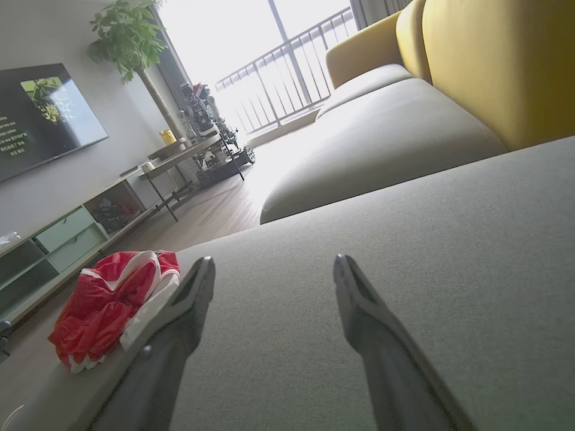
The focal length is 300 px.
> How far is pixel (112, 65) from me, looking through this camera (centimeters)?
330.7 centimeters
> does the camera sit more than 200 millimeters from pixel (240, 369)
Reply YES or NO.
YES
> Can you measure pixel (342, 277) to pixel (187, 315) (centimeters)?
4.9 centimeters
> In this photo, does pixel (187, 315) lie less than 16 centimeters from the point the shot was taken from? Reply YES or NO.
YES
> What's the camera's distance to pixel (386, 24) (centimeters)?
250.6 centimeters
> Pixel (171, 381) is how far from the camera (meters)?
0.069 meters
